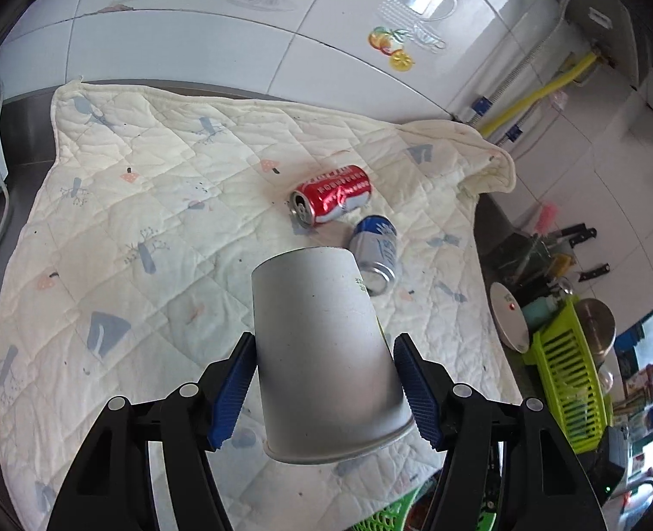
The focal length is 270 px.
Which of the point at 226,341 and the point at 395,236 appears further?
the point at 395,236

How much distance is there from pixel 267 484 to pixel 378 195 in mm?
424

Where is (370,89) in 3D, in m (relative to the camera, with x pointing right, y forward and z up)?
(0.071, 0.361, 0.288)

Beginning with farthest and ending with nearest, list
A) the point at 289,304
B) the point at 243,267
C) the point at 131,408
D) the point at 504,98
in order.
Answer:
the point at 504,98, the point at 243,267, the point at 289,304, the point at 131,408

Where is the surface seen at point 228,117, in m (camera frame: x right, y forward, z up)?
(-0.133, 0.304, 0.201)

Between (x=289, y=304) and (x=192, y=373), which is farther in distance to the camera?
(x=192, y=373)

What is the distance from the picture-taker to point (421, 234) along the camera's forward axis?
47.6cm

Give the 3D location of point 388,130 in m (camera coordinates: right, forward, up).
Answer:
(0.108, 0.412, 0.234)

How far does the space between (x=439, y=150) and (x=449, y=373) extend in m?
0.36

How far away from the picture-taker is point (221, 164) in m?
0.34

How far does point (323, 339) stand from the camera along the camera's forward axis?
97mm

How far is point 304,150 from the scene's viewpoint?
0.39m

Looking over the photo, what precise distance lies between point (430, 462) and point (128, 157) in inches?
22.28

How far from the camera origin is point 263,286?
0.12 meters

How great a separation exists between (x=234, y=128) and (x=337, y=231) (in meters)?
0.22

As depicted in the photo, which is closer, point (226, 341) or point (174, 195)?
point (226, 341)

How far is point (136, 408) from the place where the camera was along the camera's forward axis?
6.4cm

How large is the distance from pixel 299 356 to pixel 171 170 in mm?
335

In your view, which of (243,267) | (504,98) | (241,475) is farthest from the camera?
(504,98)

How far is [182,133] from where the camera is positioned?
294 millimetres

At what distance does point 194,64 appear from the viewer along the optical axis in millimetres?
245

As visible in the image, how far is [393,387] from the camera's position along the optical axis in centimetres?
9.5

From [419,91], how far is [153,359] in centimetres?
54.1
